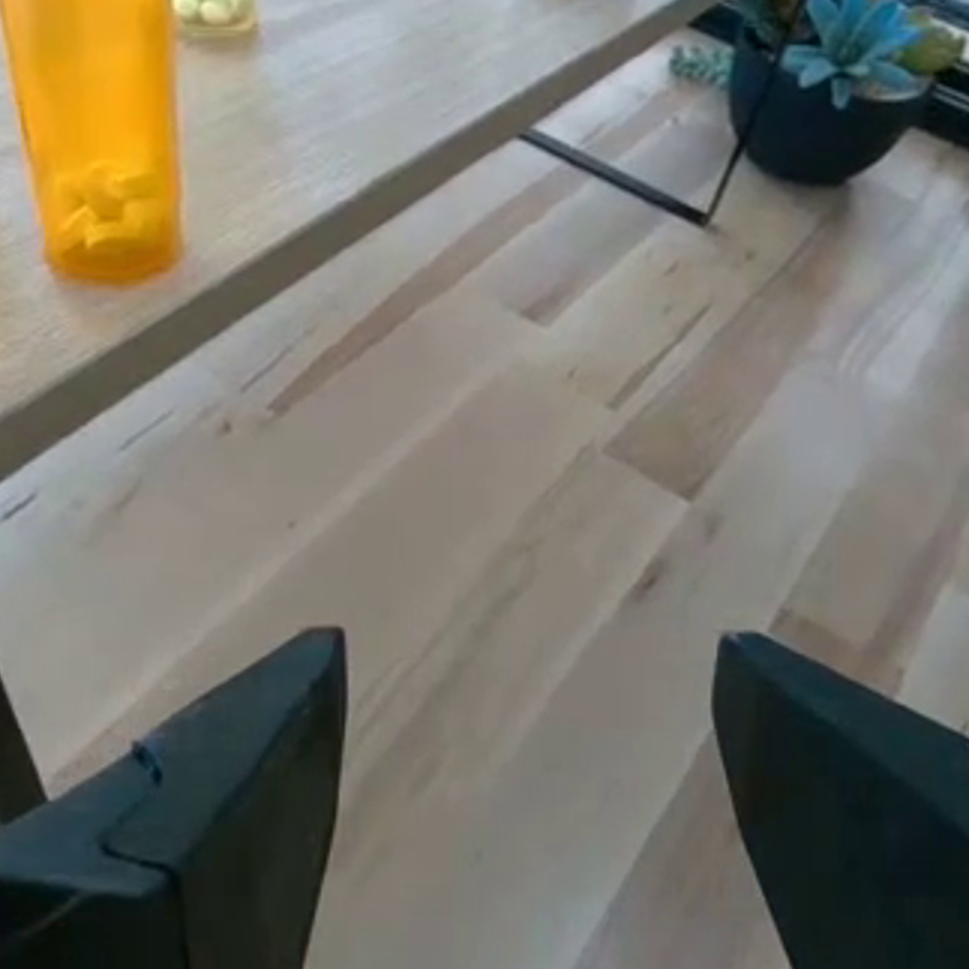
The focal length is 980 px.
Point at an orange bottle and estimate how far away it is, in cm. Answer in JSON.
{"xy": [70, 52], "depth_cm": 13.8}
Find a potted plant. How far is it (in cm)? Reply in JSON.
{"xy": [823, 109], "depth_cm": 46.2}
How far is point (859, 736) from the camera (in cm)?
7.9
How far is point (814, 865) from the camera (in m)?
0.084
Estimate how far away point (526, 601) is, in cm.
31.5
